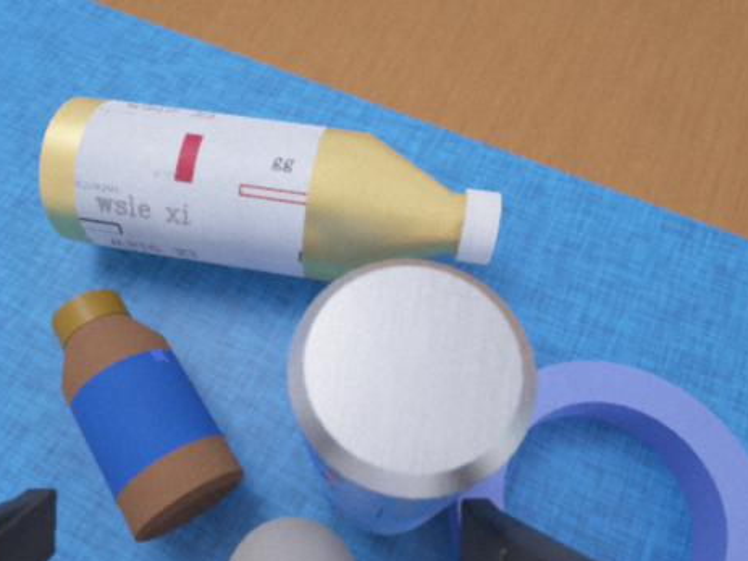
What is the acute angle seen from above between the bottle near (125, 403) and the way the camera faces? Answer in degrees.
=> 40 deg
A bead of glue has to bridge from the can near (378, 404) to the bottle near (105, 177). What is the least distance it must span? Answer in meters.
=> 0.04m
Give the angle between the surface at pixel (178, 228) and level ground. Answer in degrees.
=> 65 deg
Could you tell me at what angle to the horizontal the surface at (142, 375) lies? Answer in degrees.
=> 26 deg
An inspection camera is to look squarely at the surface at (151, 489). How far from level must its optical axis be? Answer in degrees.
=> 75 deg
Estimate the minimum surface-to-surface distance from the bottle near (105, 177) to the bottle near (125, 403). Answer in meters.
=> 0.02m
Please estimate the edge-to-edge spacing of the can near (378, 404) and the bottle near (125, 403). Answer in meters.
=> 0.03m
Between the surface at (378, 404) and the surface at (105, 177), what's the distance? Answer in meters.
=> 0.17m
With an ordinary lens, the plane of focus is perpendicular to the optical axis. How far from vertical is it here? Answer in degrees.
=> 64 deg
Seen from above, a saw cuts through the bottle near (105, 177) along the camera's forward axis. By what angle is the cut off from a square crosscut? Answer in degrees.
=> 9 deg
